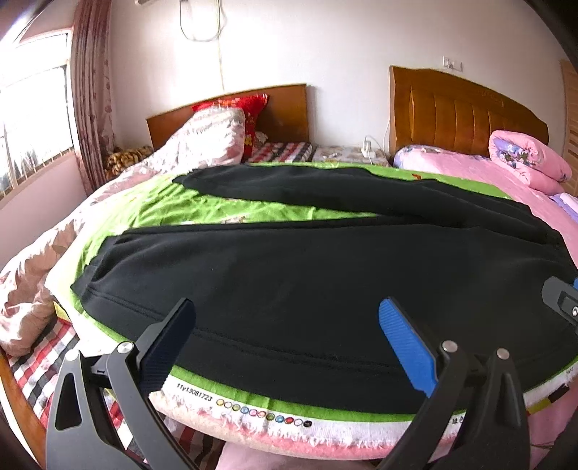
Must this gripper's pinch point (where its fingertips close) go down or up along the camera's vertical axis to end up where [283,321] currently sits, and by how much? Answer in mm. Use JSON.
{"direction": "down", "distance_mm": 41}

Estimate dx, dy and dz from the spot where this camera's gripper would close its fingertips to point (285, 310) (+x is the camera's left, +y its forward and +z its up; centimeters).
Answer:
(0.2, 7.4, -3.3)

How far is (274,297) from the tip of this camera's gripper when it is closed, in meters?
0.09

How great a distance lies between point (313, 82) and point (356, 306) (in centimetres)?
162.5

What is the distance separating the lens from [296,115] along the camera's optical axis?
4.747ft

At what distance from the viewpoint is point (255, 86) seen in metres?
1.38

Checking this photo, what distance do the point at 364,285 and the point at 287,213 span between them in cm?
18.0

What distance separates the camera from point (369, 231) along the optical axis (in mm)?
288

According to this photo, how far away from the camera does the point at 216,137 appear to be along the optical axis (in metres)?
1.16

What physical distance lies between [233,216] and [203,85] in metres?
1.70

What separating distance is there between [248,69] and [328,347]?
1.80m

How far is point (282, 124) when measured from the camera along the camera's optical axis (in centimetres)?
149.7

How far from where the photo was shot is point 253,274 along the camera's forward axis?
247 millimetres

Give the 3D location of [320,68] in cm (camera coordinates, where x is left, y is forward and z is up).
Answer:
(-22.5, 123.1, 120.6)

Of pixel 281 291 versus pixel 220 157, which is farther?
pixel 220 157

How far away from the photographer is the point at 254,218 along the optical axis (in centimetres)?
35.1

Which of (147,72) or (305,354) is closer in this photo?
(305,354)

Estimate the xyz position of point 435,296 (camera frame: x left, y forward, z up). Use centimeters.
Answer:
(-15.4, 19.2, -6.1)

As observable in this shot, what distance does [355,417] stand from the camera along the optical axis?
0.379ft

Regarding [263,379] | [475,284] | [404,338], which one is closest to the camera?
[404,338]

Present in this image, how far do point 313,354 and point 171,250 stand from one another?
238mm

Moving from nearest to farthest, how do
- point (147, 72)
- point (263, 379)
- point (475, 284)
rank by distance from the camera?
point (263, 379), point (475, 284), point (147, 72)

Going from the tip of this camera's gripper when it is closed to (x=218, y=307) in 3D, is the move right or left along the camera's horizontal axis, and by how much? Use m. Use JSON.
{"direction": "left", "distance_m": 0.070}

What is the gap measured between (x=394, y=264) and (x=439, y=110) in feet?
5.07

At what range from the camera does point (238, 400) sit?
0.13 meters

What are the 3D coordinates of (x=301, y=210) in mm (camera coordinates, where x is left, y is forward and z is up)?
(-21, 361, 46)

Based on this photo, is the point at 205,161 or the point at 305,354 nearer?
the point at 305,354
